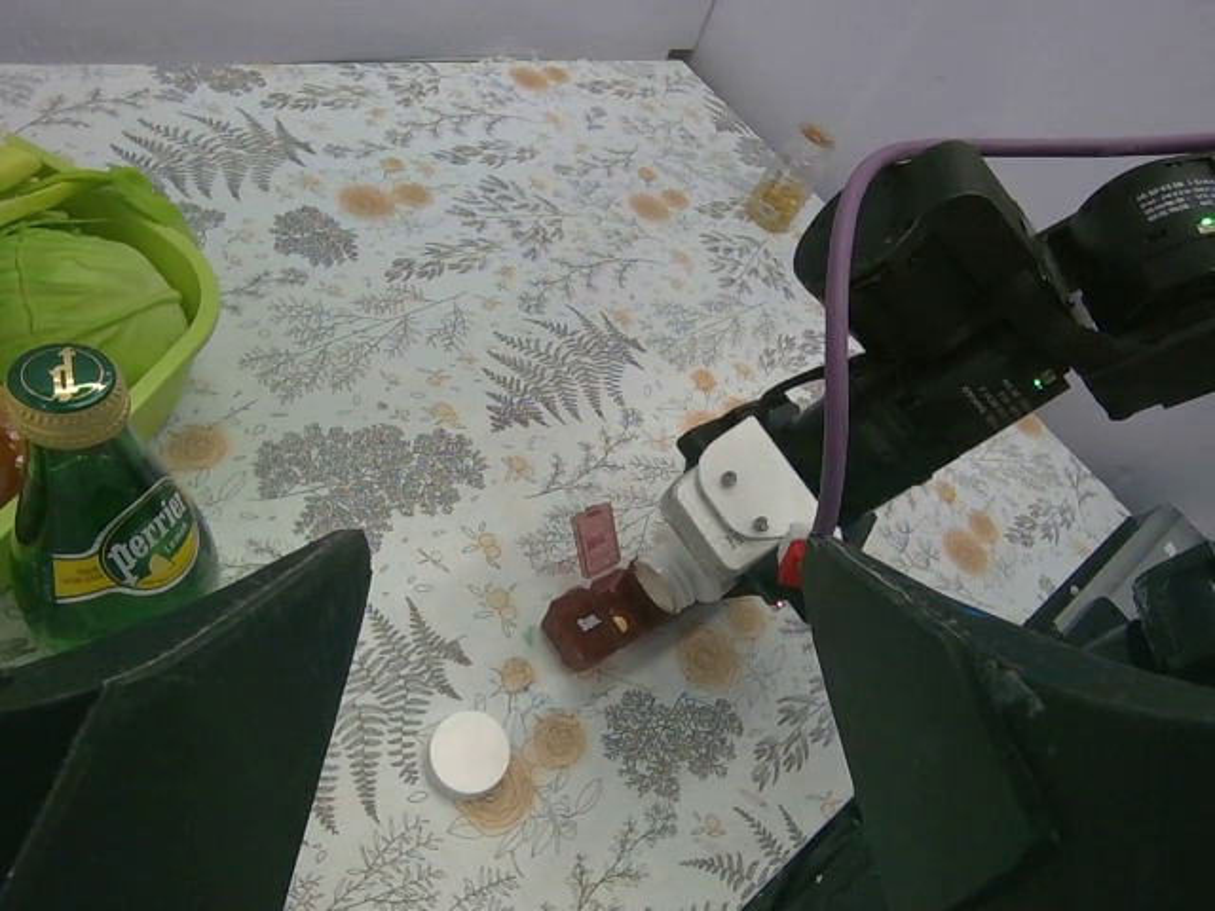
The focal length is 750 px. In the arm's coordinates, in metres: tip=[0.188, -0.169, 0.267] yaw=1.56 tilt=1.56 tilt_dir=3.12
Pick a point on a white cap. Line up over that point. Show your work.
White cap: pixel (469, 748)
Spot straight below the gripper: (389, 831)
Offset right in the image ≈ 0.030 m
Offset up in the image ≈ 0.036 m
Image right, in the arm's axes = (cos(yaw), sin(yaw)) = (cos(1.56), sin(1.56)) = (0.011, 1.000)
Image up, in the arm's axes = (-sin(yaw), cos(yaw)) = (-1.000, 0.011)
Move = offset right × image right + offset up × image up = 0.030 × (0.011, 1.000) + 0.036 × (-1.000, 0.011) = (-0.036, 0.030) m
Goal = tip + move = (0.188, -0.169) + (-0.036, 0.030) = (0.152, -0.139) m
Length of the move = √((-0.036)² + 0.030²) = 0.047 m
Already lined up (within 0.02 m)? 0.047 ≥ 0.02, so no
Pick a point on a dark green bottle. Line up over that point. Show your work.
Dark green bottle: pixel (111, 541)
Spot straight below the gripper: (389, 831)
Offset right in the image ≈ -0.118 m
Offset up in the image ≈ 0.049 m
Image right, in the arm's axes = (cos(yaw), sin(yaw)) = (cos(1.56), sin(1.56)) = (0.011, 1.000)
Image up, in the arm's axes = (-sin(yaw), cos(yaw)) = (-1.000, 0.011)
Move = offset right × image right + offset up × image up = -0.118 × (0.011, 1.000) + 0.049 × (-1.000, 0.011) = (-0.050, -0.117) m
Goal = tip + move = (0.188, -0.169) + (-0.050, -0.117) = (0.138, -0.286) m
Length of the move = √((-0.050)² + (-0.117)²) = 0.127 m
Already lined up (within 0.02 m)? 0.127 ≥ 0.02, so no
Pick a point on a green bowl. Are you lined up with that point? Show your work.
Green bowl: pixel (179, 260)
Spot straight below the gripper: (389, 831)
Offset right in the image ≈ -0.160 m
Offset up in the image ≈ 0.235 m
Image right, in the arm's axes = (cos(yaw), sin(yaw)) = (cos(1.56), sin(1.56)) = (0.011, 1.000)
Image up, in the arm's axes = (-sin(yaw), cos(yaw)) = (-1.000, 0.011)
Move = offset right × image right + offset up × image up = -0.160 × (0.011, 1.000) + 0.235 × (-1.000, 0.011) = (-0.237, -0.157) m
Goal = tip + move = (0.188, -0.169) + (-0.237, -0.157) = (-0.049, -0.326) m
Length of the move = √((-0.237)² + (-0.157)²) = 0.284 m
Lined up (within 0.02 m)? 0.284 ≥ 0.02, so no
